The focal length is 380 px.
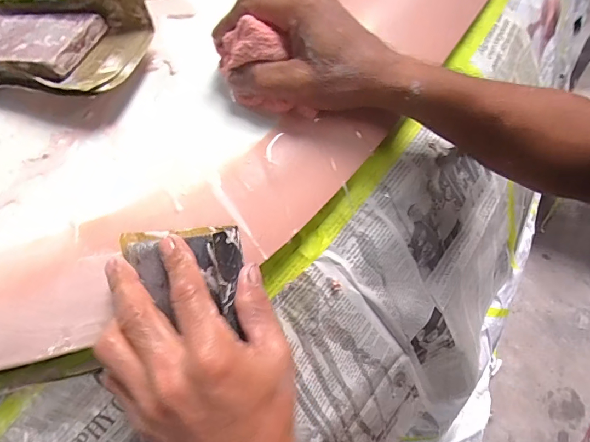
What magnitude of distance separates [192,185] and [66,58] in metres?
0.180

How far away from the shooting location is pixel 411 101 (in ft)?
0.956

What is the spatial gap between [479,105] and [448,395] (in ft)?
1.629

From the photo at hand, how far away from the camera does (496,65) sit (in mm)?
441

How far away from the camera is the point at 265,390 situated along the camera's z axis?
0.227m

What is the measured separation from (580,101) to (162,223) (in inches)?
14.13

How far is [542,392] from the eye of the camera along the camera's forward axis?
3.934 feet

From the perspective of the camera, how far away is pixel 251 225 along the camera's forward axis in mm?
292

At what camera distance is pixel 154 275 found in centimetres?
26.5

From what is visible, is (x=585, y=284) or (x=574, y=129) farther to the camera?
(x=585, y=284)

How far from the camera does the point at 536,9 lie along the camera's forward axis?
1.662 ft

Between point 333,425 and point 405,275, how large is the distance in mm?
163

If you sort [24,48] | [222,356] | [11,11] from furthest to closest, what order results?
1. [11,11]
2. [24,48]
3. [222,356]

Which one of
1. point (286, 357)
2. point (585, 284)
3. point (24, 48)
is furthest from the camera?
point (585, 284)

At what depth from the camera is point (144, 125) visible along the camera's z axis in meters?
0.341

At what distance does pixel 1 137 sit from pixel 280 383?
1.081 ft

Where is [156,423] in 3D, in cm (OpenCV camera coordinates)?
(-7.8, 11.5, 22.2)

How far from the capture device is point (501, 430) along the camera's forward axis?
114.7 cm

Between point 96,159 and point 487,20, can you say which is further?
point 487,20

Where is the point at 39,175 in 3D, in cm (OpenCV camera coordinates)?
(-21.5, -3.8, 33.7)

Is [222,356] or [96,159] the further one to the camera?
[96,159]

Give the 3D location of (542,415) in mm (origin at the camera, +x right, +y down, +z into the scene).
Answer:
(781, 615, 1153)

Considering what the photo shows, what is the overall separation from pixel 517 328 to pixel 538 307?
12.2 centimetres
